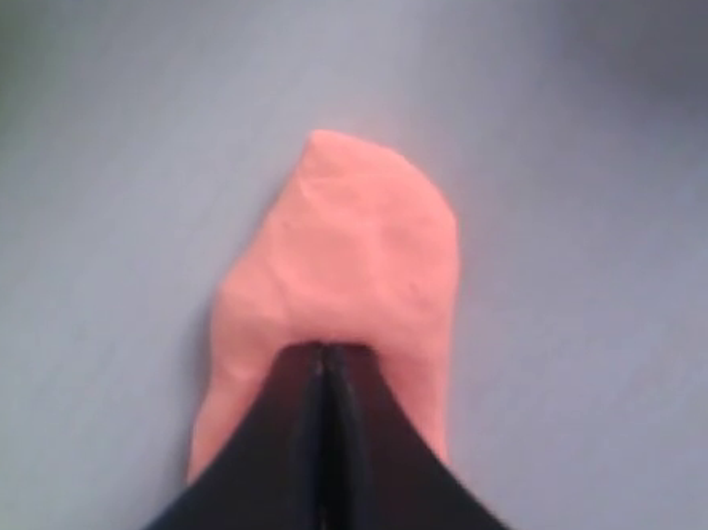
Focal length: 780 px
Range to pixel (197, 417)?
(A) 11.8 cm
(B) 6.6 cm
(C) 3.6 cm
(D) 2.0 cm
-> (A) 11.8 cm
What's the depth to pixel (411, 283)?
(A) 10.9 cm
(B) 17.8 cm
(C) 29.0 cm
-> (A) 10.9 cm
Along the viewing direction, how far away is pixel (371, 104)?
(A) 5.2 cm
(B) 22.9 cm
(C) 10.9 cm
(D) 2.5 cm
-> (C) 10.9 cm
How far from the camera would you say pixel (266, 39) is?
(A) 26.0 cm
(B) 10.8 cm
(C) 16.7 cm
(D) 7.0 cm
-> (B) 10.8 cm
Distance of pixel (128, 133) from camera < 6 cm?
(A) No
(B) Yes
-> (A) No
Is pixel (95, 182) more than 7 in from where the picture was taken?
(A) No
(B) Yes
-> (A) No
